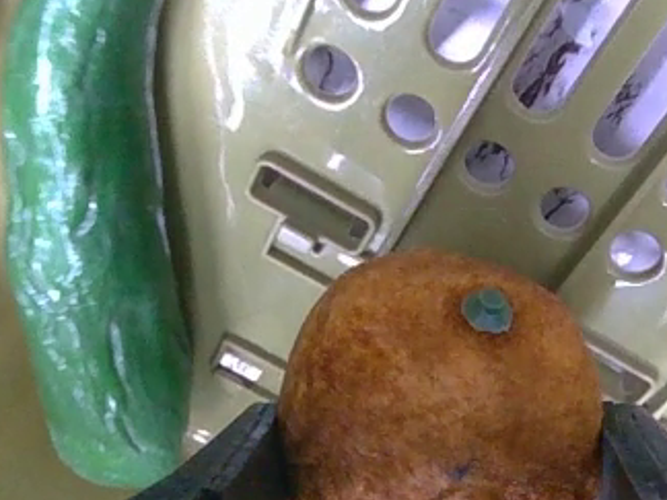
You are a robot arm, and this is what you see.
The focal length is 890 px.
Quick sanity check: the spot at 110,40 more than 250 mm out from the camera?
No
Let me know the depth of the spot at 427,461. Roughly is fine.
About 12 cm
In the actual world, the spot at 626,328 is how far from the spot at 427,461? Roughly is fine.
About 7 cm
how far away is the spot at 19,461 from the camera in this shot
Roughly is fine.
About 19 cm
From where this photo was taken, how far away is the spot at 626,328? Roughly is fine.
About 16 cm
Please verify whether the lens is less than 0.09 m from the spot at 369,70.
No
